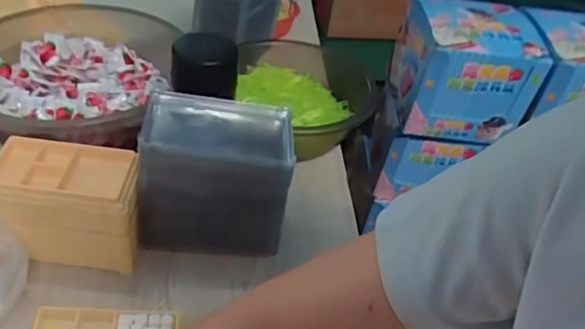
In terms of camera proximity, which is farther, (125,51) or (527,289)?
(125,51)

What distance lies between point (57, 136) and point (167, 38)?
0.32 meters

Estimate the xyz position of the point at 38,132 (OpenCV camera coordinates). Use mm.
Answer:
(-264, -34, 536)

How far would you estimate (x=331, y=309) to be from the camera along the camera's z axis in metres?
0.31

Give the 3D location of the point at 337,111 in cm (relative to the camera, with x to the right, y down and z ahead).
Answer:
(6.2, -7.4, 77.0)

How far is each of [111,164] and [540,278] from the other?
396 millimetres

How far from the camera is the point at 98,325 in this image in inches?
18.60

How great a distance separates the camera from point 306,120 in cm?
72.8

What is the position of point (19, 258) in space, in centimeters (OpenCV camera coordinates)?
(-24.5, 8.5, 45.8)

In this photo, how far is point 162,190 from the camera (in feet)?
1.63

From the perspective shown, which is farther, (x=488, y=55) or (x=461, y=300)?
(x=488, y=55)

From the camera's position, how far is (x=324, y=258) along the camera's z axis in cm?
33.0

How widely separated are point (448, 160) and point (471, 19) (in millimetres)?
199

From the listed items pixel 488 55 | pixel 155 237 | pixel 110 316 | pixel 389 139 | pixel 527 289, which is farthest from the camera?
pixel 389 139

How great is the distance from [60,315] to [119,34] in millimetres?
494

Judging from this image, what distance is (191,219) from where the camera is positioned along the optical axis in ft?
1.72

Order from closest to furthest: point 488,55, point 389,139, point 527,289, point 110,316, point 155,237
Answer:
point 527,289, point 110,316, point 155,237, point 488,55, point 389,139

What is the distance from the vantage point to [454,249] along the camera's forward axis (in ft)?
0.90

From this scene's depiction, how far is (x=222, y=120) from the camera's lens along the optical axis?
0.55 meters

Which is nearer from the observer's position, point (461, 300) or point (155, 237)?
point (461, 300)

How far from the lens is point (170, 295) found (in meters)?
0.51

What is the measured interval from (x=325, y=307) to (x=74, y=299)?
294 mm

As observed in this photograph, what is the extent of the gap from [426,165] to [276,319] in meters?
0.55
